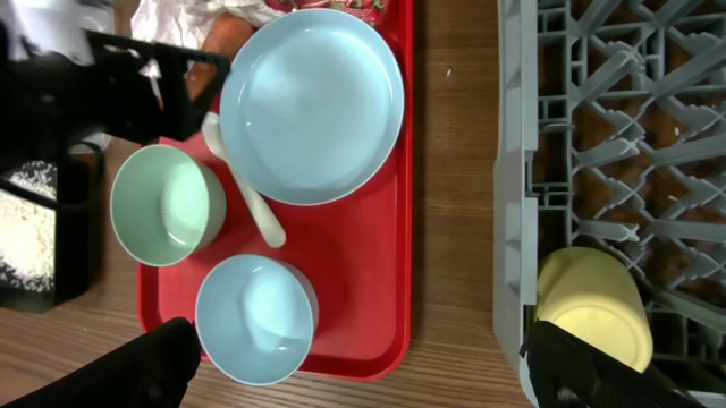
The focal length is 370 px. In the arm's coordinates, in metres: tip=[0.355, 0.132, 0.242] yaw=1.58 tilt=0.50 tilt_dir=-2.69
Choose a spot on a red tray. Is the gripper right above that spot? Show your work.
Red tray: pixel (346, 247)
Spot straight below the gripper: (422, 246)
Offset right in the picture ~ -0.073 m
Offset up in the picture ~ -0.003 m
Picture right, in the arm's axes = (cos(yaw), sin(yaw)) = (cos(1.58), sin(1.58)) = (-0.009, 1.000)
Picture up, in the arm's axes = (-sin(yaw), cos(yaw)) = (-1.000, -0.009)
Move = offset right * picture right + offset up * picture up = -0.073 * (-0.009, 1.000) + (-0.003) * (-1.000, -0.009) = (0.004, -0.073) m
Goal = tip + move = (0.355, 0.132) + (0.004, -0.073) = (0.359, 0.059) m
Distance to move = sqrt(0.004**2 + (-0.073)**2) = 0.073 m
Lined up (within 0.02 m)? 0.073 >= 0.02, so no
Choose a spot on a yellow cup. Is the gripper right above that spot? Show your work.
Yellow cup: pixel (588, 296)
Spot straight below the gripper: (422, 246)
Offset right in the picture ~ 0.101 m
Offset up in the picture ~ -0.015 m
Picture right, in the arm's axes = (cos(yaw), sin(yaw)) = (cos(1.58), sin(1.58)) = (-0.009, 1.000)
Picture up, in the arm's axes = (-sin(yaw), cos(yaw)) = (-1.000, -0.009)
Move = offset right * picture right + offset up * picture up = 0.101 * (-0.009, 1.000) + (-0.015) * (-1.000, -0.009) = (0.014, 0.101) m
Goal = tip + move = (0.355, 0.132) + (0.014, 0.101) = (0.369, 0.233) m
Distance to move = sqrt(0.014**2 + 0.101**2) = 0.102 m
Lined up (within 0.02 m)? 0.102 >= 0.02, so no
